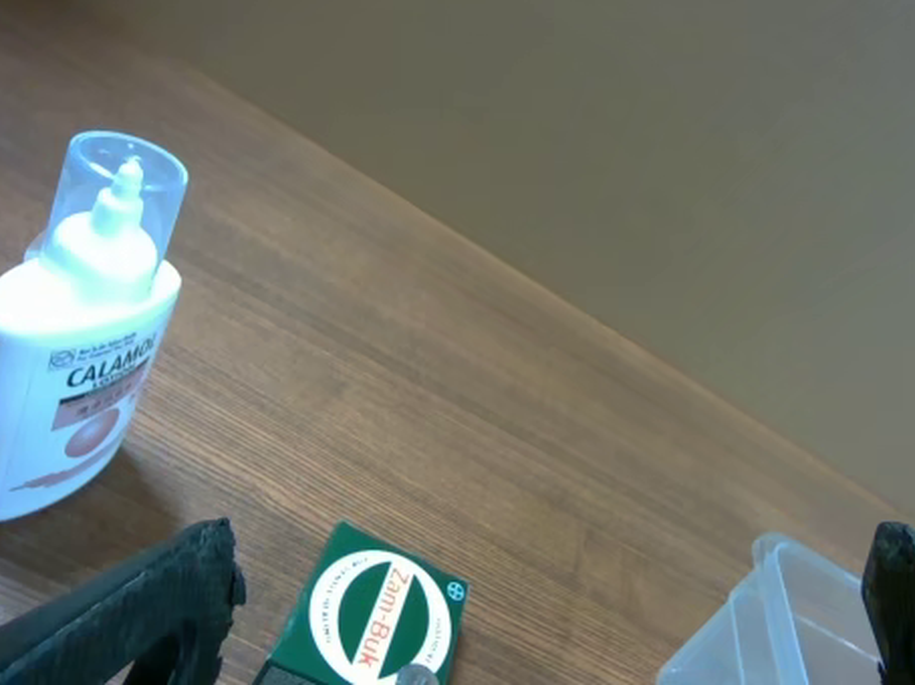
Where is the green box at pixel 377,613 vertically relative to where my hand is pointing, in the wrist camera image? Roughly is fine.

down by 13 cm

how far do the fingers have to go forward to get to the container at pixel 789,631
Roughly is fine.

10 cm

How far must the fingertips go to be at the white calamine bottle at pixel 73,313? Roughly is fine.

17 cm

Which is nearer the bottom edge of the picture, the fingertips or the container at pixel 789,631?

the container at pixel 789,631

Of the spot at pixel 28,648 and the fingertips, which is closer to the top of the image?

the fingertips

